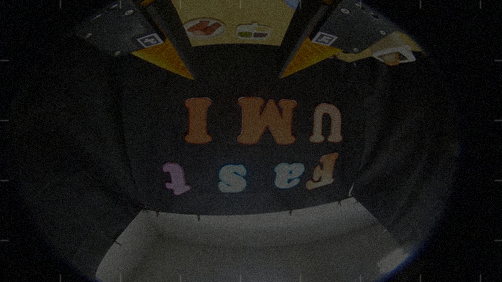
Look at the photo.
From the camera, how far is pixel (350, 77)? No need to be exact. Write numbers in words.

ninety-eight centimetres

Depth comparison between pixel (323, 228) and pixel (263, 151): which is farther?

pixel (323, 228)

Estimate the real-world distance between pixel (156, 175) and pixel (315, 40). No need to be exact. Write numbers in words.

one hundred twenty-one centimetres

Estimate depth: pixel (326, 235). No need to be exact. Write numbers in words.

one hundred eighty centimetres

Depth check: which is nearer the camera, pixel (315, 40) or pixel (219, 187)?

pixel (315, 40)

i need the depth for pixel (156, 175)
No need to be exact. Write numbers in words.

ninety-five centimetres

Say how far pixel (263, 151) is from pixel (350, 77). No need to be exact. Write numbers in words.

one hundred one centimetres

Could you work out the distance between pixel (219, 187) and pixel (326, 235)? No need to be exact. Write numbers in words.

two hundred twelve centimetres

